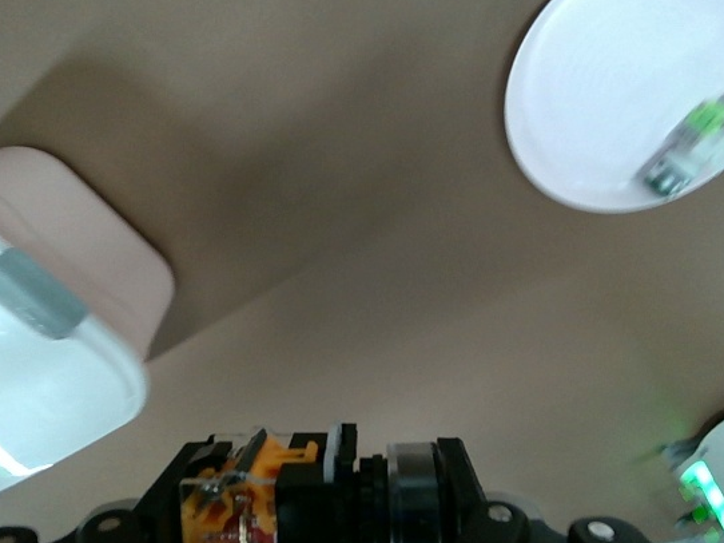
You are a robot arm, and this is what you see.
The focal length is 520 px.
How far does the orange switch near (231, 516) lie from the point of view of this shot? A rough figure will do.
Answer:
Approximately 12 cm
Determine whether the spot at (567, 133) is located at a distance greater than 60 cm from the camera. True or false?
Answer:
False
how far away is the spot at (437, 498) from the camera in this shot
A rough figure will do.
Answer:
Approximately 13 cm
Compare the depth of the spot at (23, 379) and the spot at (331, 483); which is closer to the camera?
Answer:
The spot at (331, 483)
